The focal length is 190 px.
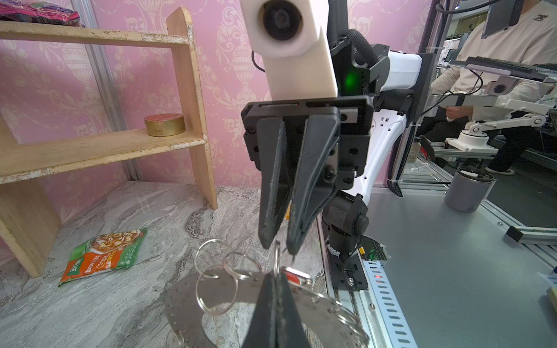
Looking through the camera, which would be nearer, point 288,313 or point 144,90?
point 288,313

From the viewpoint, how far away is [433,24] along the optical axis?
51.8 cm

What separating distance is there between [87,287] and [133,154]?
0.263m

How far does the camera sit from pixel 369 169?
0.399 metres

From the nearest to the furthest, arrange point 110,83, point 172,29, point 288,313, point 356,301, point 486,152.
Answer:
1. point 288,313
2. point 356,301
3. point 172,29
4. point 110,83
5. point 486,152

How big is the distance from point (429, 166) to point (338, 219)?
745 mm

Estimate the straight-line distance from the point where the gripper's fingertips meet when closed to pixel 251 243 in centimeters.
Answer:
42.3

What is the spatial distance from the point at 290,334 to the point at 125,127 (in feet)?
2.938

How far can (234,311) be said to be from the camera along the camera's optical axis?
355 mm

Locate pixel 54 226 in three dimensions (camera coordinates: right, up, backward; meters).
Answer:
(-0.583, -0.136, -0.511)

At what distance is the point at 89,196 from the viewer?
0.637m

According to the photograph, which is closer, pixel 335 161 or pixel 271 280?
pixel 271 280

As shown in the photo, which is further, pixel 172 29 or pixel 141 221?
pixel 141 221

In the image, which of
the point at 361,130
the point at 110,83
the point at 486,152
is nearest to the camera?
the point at 361,130

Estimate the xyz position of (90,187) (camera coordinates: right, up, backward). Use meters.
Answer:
(-0.610, -0.053, -0.643)

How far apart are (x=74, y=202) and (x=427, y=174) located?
1263 millimetres

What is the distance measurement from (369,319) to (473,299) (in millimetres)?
220

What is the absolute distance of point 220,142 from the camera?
0.734 meters

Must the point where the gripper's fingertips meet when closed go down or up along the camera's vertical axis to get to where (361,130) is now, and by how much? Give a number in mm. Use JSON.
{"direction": "up", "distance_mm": 79}

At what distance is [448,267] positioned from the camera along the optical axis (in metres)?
0.438

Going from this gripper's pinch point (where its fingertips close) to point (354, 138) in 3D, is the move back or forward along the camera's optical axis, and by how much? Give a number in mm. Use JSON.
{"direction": "forward", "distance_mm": 56}

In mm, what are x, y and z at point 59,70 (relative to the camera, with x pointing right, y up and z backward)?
(-603, 263, -543)

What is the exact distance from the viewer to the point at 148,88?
672mm

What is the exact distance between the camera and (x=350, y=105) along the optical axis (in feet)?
0.470

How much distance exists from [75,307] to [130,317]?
4.38 inches

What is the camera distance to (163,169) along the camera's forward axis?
79.4cm

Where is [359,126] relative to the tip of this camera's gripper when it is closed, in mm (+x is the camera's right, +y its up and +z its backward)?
(64, 82, -53)
